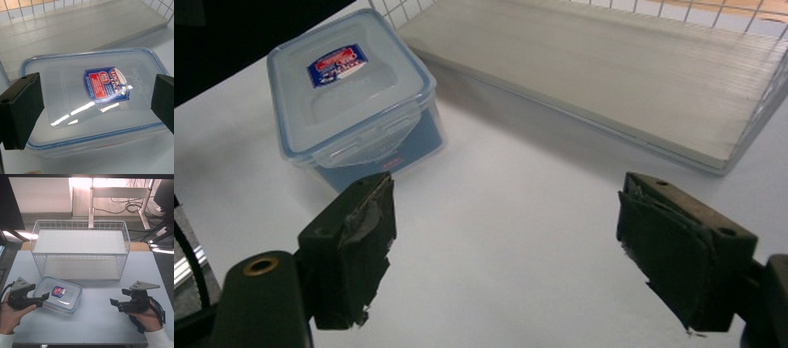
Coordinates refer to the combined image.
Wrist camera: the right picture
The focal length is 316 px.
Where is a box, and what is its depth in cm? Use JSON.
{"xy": [354, 93], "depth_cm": 24.9}
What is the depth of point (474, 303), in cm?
20.5
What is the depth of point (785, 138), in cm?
22.9
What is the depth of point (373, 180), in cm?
9.3
